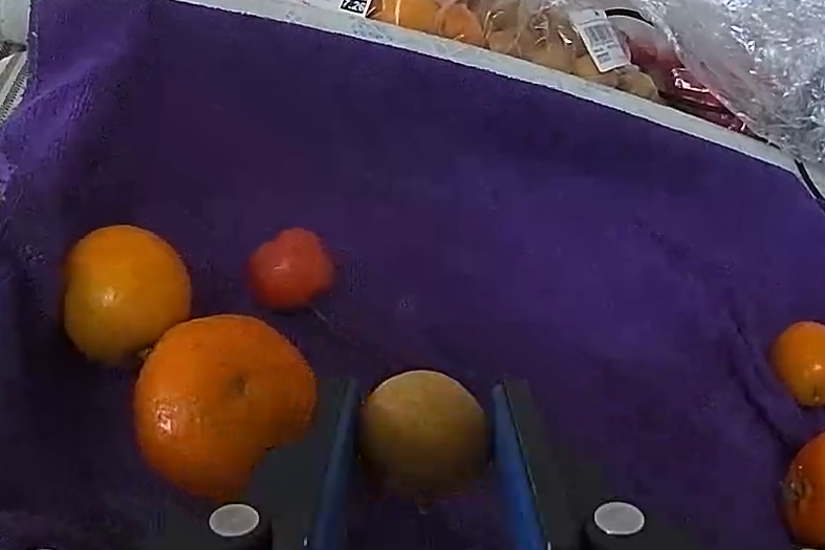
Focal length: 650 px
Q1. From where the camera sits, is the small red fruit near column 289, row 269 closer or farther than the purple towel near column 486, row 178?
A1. closer

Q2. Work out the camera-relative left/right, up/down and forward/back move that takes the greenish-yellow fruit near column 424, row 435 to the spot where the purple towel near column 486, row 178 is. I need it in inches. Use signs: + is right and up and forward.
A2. (+1, +2, +6)

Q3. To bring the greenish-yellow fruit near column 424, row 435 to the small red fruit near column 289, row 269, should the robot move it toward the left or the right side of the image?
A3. left

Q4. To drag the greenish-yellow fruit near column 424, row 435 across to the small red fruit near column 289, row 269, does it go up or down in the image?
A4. up

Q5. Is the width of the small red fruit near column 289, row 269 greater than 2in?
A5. No.

